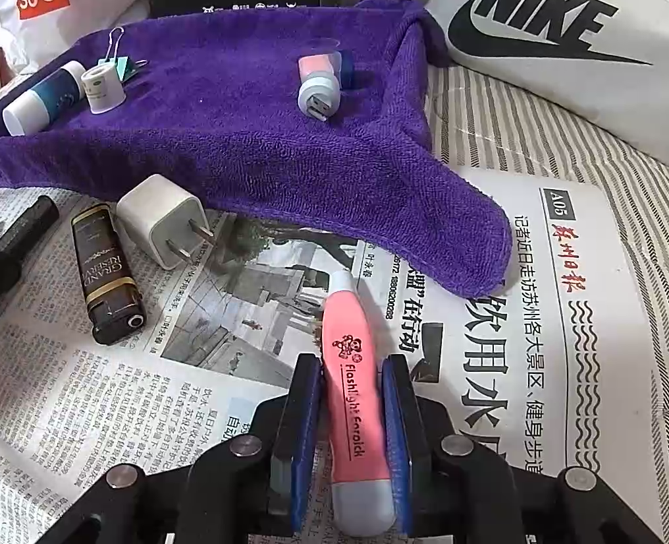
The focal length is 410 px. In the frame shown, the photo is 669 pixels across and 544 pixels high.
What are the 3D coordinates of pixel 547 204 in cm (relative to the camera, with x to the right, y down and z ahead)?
(9.6, -3.0, 16.4)

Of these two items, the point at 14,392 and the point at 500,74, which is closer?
the point at 14,392

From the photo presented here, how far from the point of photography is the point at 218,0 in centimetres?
35.7

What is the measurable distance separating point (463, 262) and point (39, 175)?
0.237 metres

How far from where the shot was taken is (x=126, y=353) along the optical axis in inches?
5.26

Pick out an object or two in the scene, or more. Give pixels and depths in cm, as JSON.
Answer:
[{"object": "Nike bag", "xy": [594, 35], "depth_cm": 18.3}]

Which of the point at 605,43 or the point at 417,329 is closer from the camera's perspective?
the point at 417,329

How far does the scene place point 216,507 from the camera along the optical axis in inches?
2.33

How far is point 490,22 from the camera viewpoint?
0.226 m

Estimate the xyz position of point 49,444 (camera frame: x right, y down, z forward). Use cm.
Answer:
(-10.2, 6.1, 10.8)

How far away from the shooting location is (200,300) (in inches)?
5.86

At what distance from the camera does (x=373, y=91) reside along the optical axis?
237mm

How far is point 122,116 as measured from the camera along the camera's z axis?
0.242 meters

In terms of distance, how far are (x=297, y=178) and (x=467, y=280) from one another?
0.074 meters

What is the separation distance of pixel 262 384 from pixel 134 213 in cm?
8.4

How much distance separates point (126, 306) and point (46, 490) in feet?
0.246

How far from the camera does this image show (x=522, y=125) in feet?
0.741

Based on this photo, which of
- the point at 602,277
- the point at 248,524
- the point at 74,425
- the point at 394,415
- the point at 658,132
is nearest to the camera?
the point at 248,524
